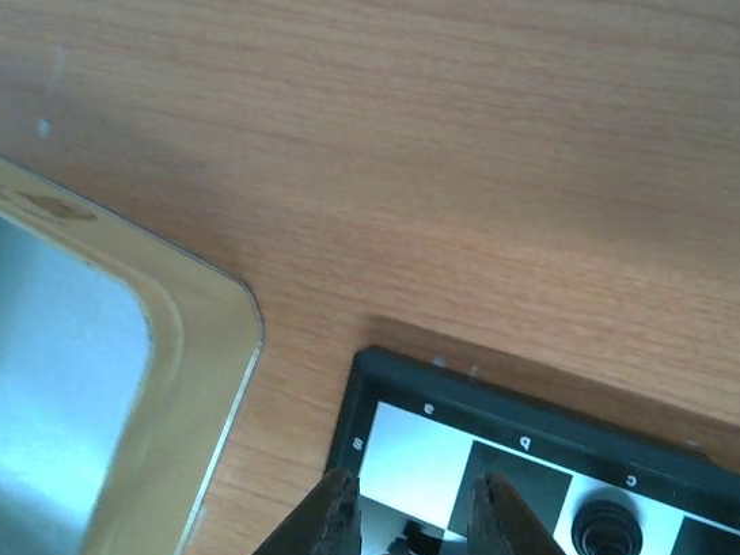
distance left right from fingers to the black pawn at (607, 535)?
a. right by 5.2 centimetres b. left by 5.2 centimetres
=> a
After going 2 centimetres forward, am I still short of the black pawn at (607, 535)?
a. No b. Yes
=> b
